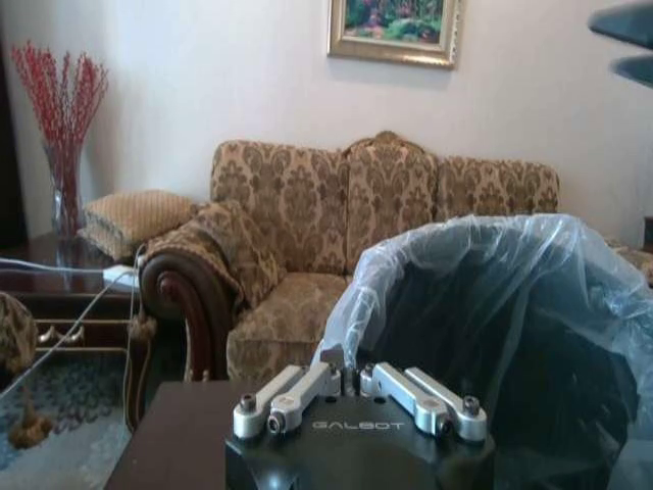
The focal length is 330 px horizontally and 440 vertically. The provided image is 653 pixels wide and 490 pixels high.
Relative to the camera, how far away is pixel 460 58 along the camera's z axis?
6.850 ft

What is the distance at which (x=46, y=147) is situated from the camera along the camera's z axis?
176.1cm

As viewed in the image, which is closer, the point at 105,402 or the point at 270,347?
the point at 270,347

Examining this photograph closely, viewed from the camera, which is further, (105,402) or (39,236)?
(39,236)

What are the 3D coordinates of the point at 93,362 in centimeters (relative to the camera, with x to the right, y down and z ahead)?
(-125.6, 46.6, 175.8)

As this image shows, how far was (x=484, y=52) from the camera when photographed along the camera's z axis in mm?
2093

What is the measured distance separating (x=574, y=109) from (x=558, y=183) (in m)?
0.542

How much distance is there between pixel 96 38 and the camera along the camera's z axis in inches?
74.47

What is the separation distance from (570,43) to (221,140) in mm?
2279

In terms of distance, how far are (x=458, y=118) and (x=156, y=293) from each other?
6.214 ft

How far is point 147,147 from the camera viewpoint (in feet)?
6.560

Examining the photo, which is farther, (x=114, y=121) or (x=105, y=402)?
(x=114, y=121)

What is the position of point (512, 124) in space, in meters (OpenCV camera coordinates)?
(1.214, -0.607, 2.175)

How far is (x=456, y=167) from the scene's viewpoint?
6.259 ft

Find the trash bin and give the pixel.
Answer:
[510,328]

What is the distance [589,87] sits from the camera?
218.1 centimetres

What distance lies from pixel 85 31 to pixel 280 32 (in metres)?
1.099

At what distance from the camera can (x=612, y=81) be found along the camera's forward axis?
217.8cm
